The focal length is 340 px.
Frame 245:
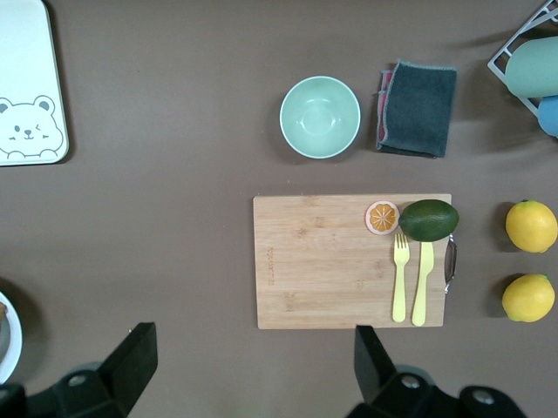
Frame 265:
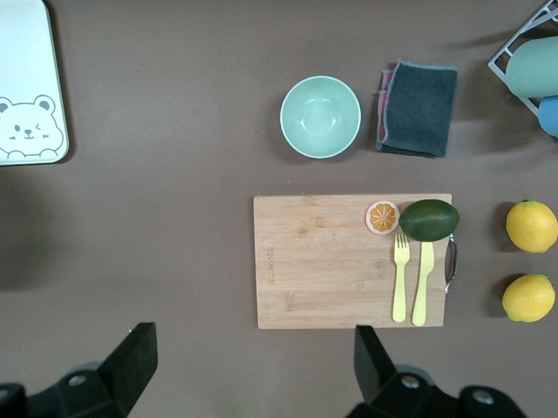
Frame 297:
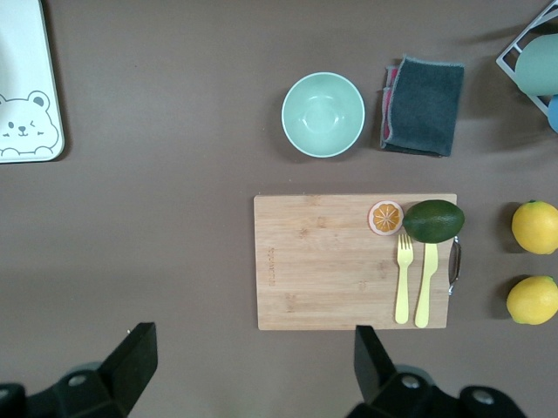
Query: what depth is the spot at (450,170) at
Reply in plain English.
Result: Measured from the camera, the spot at (450,170) is 549 millimetres away.
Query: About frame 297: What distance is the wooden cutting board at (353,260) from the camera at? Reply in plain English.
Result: Looking through the camera, the wooden cutting board at (353,260) is about 566 millimetres away.
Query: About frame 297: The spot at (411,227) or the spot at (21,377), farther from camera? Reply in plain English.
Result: Looking at the spot at (411,227) and the spot at (21,377), the one further back is the spot at (21,377).
